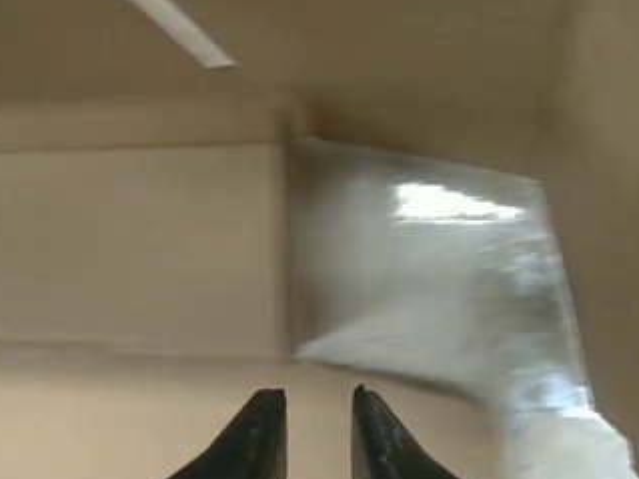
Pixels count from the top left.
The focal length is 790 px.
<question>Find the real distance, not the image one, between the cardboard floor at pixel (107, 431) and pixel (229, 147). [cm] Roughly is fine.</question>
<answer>Roughly 9 cm.</answer>
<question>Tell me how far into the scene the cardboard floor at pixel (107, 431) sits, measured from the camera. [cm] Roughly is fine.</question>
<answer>22 cm, roughly.</answer>
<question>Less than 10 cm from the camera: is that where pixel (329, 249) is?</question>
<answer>no</answer>
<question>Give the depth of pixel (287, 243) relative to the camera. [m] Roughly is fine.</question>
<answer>Close to 0.22 m.</answer>
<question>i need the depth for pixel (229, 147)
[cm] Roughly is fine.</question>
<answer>It's 22 cm away.</answer>
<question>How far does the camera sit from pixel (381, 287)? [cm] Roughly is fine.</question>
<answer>It's about 21 cm away.</answer>
